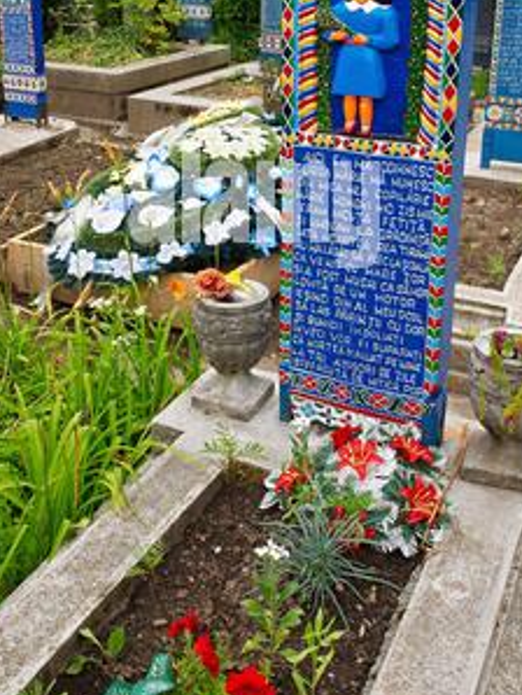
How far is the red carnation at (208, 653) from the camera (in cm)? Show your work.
Edge pixels: (197, 635), (219, 674)
True size ≈ 12.5 cm
Size in the image = √((219 − 197)² + (674 − 635)²) = 45 px
Focal length ≈ 880 px
Depth = focal length × true size / size in the image = 880 × 12.5 / 45 = 244.4 cm
